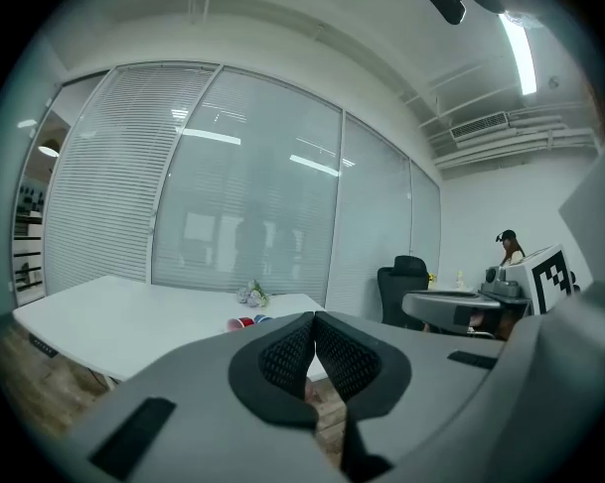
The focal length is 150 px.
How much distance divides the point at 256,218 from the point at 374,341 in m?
0.846

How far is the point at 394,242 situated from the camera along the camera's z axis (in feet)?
4.503

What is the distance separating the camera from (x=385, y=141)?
1.328 meters

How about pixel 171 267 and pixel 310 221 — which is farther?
pixel 310 221

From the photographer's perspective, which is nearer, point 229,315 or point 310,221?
point 229,315

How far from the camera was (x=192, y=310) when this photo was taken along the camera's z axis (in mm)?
485

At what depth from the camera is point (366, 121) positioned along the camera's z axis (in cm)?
118.3

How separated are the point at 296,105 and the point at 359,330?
1.359 metres

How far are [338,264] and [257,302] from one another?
25.55 inches

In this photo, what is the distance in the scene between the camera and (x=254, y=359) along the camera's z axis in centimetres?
5.1

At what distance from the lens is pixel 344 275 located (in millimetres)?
1101

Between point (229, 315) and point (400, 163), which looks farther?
point (400, 163)

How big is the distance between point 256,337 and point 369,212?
1.308 metres

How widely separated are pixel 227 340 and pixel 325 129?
4.401ft

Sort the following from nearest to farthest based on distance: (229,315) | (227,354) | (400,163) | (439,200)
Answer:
(227,354) → (229,315) → (400,163) → (439,200)

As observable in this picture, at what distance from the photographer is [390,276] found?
1.106 metres

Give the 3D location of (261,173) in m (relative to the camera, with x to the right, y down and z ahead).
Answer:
(-0.243, -0.405, 0.832)

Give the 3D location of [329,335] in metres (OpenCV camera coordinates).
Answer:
(0.016, 0.059, 0.084)

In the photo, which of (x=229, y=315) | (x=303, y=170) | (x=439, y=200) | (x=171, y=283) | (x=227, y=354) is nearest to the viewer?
(x=227, y=354)

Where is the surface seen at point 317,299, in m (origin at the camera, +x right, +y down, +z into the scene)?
(0.102, 0.405, 1.013)

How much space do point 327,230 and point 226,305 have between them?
0.758m

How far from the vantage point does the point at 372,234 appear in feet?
4.001

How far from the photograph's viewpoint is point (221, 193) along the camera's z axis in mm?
746
